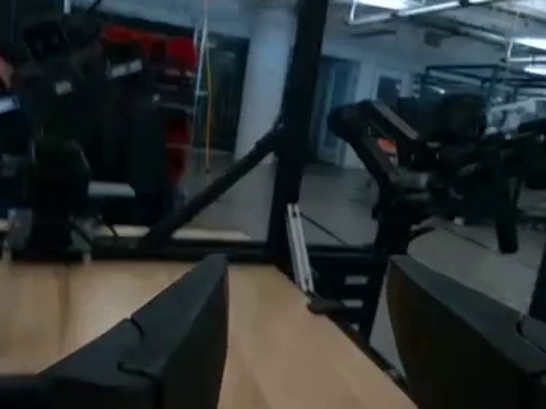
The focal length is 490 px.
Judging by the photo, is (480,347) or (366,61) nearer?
(480,347)

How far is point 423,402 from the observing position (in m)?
0.089

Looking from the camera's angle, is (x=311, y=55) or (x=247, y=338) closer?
(x=247, y=338)

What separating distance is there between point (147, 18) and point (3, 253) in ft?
15.699

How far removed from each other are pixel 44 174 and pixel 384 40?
540.7cm

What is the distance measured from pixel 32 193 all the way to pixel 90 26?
0.260m

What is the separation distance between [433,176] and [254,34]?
5038 mm

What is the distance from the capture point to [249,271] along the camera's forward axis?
0.803 m

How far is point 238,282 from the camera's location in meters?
0.750

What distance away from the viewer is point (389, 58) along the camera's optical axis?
556.4cm

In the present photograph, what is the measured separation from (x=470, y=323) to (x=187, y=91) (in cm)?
450.7

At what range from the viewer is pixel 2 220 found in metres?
0.790

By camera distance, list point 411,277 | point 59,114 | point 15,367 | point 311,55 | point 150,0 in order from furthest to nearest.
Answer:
1. point 150,0
2. point 311,55
3. point 59,114
4. point 15,367
5. point 411,277

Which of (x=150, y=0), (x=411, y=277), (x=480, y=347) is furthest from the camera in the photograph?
(x=150, y=0)

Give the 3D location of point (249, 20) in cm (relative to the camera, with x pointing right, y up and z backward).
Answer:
(-26.8, 206.3, -544.7)

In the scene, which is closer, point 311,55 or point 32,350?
point 32,350

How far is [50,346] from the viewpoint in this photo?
49.2cm

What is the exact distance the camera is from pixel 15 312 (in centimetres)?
54.5

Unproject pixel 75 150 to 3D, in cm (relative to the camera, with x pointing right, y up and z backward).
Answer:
(-28.3, 7.7, -69.4)

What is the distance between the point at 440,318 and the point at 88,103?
521mm

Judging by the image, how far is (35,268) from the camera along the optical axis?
66.9 centimetres

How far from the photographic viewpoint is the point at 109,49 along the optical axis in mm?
539

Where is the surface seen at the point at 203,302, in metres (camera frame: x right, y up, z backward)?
(-0.011, -0.016, -0.081)
